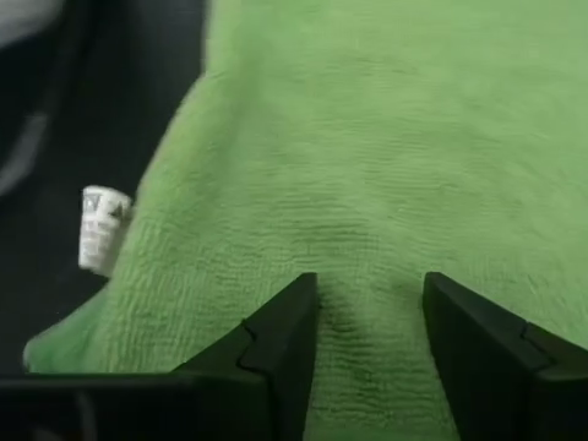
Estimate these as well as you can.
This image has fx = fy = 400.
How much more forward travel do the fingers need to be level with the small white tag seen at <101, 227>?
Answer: 15mm.
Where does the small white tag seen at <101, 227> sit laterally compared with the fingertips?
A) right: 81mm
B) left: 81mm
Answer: B
